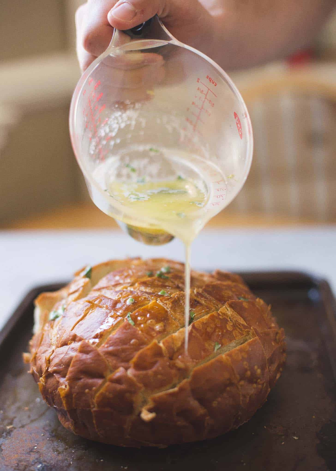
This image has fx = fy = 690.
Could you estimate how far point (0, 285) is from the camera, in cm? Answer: Its depth is about 60.4 centimeters.
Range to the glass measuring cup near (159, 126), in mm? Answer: 474 millimeters from the camera.
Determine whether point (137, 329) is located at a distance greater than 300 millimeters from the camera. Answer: Yep.
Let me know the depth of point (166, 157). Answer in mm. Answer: 482 millimeters.
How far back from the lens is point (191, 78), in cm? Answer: Estimated at 44.1 centimeters.
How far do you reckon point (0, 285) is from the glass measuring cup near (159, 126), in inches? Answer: That's roughly 8.8 inches.
